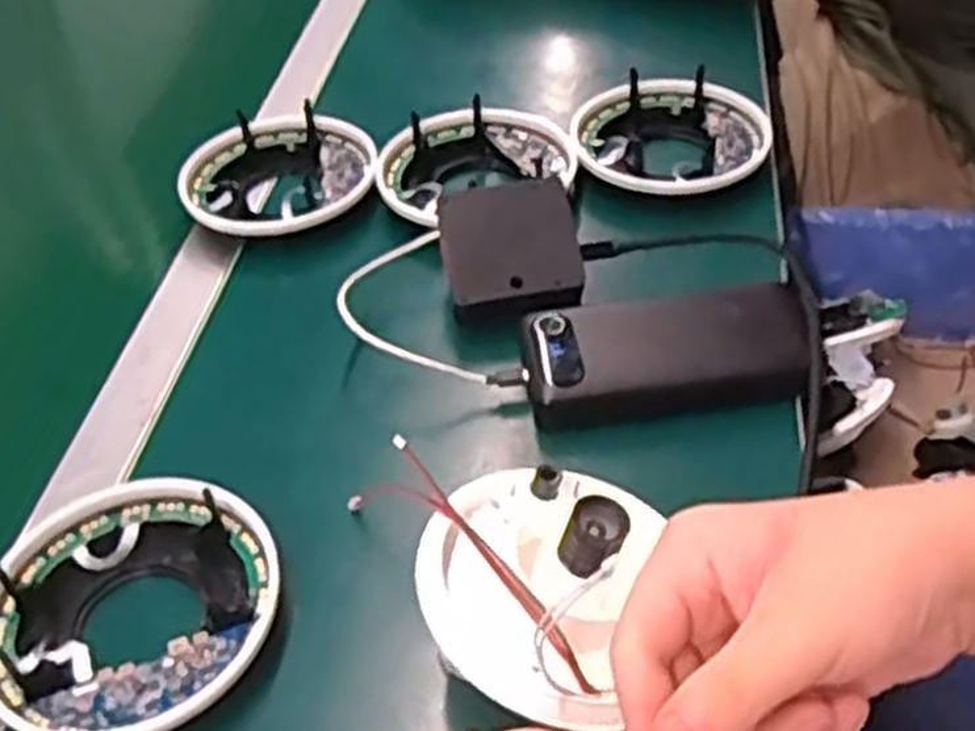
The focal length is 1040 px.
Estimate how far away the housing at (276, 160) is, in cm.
71.7
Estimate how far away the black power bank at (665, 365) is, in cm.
56.7
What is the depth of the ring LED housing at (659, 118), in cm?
71.9
